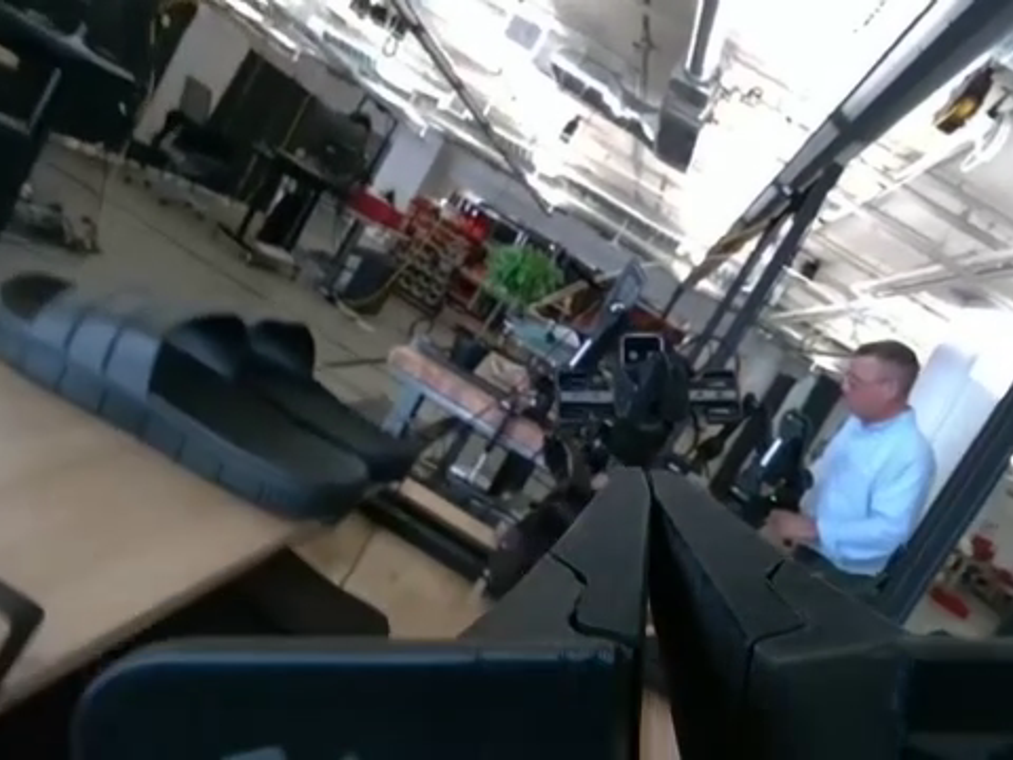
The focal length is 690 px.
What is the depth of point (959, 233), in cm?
449.6
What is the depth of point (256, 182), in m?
4.745
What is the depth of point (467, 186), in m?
4.958
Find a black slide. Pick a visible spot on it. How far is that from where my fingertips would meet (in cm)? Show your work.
Where the fingertips would meet: pixel (659, 506), depth ≈ 11.0 cm
Black slide: pixel (134, 357), depth ≈ 38.9 cm
Ahead = object depth − fingertip depth = 38.9 − 11.0 = 27.9 cm
Right of the fingertips ≈ -27.6 cm
Down from the fingertips ≈ -3.5 cm
Straight-line distance = √(ahead² + right² + down²) = √(27.9² + (-27.6)² + (-3.5)²) = 39.4 cm
